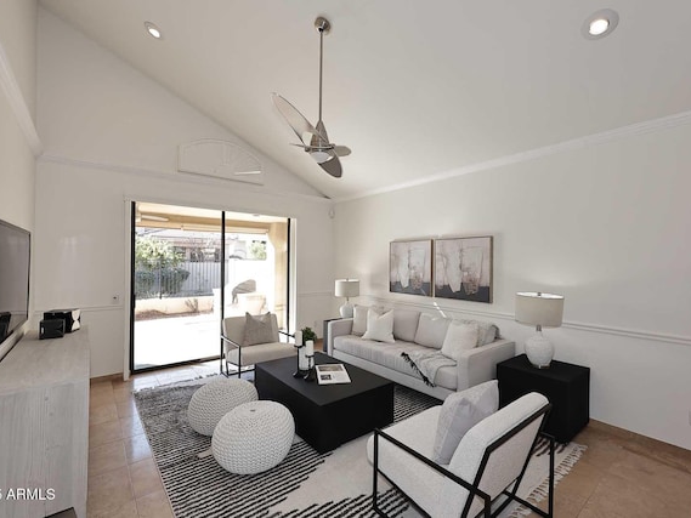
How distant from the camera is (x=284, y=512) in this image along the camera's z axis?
81.9 inches

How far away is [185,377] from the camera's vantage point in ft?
14.5

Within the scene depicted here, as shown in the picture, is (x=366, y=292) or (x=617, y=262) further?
(x=366, y=292)

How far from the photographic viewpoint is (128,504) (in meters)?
2.19

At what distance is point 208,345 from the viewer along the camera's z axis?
17.0ft

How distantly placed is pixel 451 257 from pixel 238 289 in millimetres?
3289

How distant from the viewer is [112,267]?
4357 mm

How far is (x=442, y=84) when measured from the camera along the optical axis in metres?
3.06

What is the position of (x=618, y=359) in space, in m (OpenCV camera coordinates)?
(2.46, 0.91, 2.97)

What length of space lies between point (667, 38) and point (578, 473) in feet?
10.0

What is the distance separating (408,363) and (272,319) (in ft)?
6.57

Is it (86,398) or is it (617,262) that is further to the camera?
(617,262)

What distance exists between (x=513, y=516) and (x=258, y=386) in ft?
8.17

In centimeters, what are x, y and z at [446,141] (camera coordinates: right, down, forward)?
(115, -134, 382)

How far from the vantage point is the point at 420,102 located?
3.36m

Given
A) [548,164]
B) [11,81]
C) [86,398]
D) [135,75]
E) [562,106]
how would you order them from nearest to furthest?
[86,398] < [11,81] < [562,106] < [548,164] < [135,75]

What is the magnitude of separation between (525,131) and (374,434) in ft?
10.2

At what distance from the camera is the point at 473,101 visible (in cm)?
315

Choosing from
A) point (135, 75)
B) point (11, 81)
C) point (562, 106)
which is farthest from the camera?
point (135, 75)

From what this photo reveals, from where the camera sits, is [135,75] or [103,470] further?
[135,75]

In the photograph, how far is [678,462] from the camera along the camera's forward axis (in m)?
2.53

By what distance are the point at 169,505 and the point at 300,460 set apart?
876mm

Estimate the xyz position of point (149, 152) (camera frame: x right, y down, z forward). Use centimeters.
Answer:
(-260, -143, 462)
